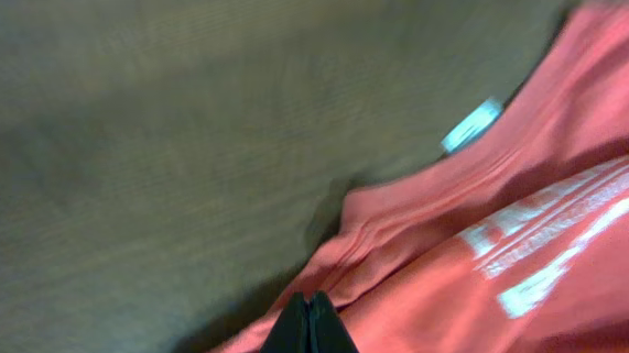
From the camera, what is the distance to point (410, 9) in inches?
8.20

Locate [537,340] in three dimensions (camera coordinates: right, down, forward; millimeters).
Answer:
(130, 96, 205)

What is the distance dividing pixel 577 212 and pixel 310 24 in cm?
17.8

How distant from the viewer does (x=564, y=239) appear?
0.189 meters

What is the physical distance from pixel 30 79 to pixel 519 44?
0.276 metres

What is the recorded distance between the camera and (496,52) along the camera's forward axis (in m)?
0.213

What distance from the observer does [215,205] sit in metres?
0.196

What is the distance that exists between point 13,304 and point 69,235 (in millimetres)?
46

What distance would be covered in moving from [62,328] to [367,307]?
16.3cm

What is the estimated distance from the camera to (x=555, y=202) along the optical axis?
19.1cm

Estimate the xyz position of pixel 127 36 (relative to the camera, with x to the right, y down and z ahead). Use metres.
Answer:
(-0.102, -0.076, 0.194)

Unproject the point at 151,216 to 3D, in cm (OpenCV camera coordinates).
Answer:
(-8.9, 2.2, 19.3)

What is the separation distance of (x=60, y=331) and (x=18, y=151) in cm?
9.9

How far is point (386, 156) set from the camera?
20.5cm

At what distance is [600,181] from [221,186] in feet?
0.681

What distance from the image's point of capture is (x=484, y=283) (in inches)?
7.32

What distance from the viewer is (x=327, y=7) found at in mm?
204

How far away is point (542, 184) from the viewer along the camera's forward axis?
20.9cm
